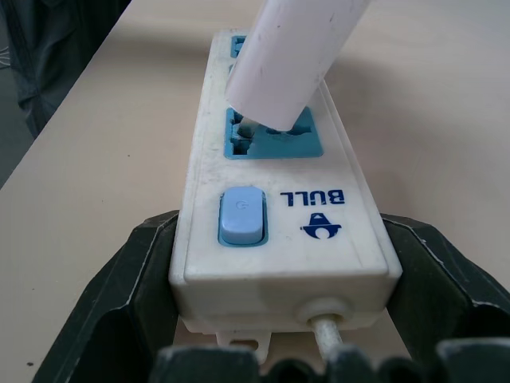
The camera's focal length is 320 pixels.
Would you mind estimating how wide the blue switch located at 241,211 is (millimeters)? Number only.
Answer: 10
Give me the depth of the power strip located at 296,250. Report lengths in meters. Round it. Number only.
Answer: 0.07
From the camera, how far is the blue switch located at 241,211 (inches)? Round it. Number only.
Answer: 3
